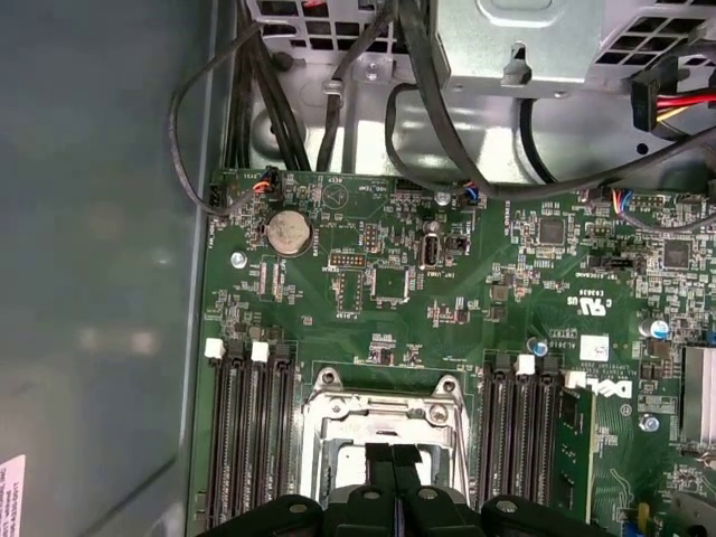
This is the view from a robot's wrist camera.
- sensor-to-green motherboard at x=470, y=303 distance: 0.207 metres.
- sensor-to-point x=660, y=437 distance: 0.202 metres.
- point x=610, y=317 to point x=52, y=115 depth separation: 0.093 metres.
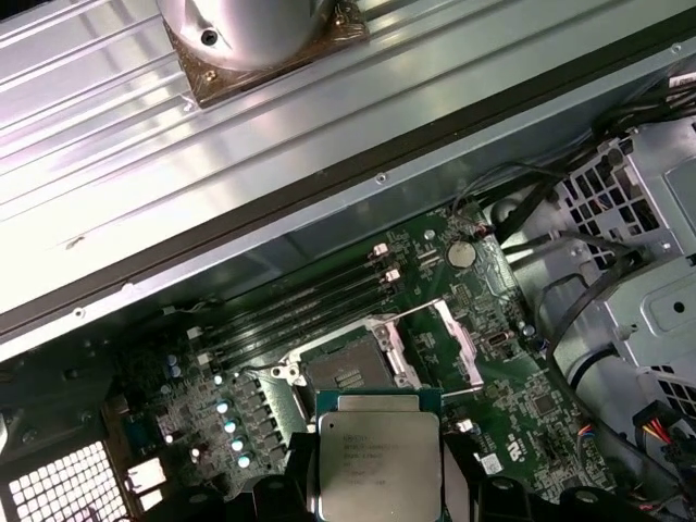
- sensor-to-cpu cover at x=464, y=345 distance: 0.290 metres.
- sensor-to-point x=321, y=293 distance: 0.322 metres.
